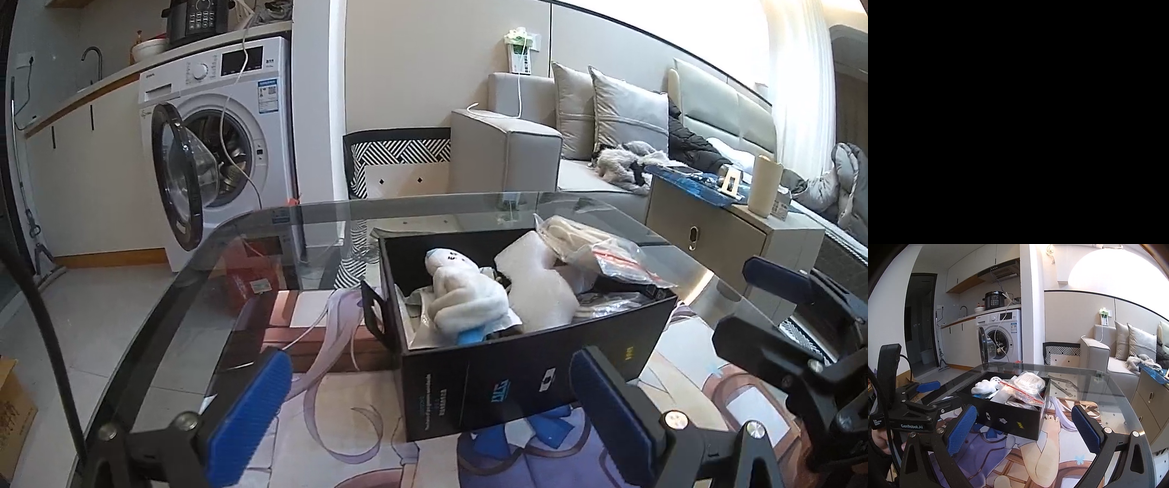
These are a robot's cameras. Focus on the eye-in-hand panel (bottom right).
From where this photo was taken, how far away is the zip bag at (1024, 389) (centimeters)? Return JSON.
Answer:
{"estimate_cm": 18.5}
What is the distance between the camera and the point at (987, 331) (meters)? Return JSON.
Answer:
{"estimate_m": 1.260}
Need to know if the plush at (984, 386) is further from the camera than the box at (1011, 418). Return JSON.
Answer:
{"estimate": true}
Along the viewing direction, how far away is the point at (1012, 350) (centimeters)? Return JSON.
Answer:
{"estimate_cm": 124.3}
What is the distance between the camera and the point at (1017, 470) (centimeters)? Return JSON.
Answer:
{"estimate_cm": 13.0}
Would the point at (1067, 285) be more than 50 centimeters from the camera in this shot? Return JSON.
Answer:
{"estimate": true}
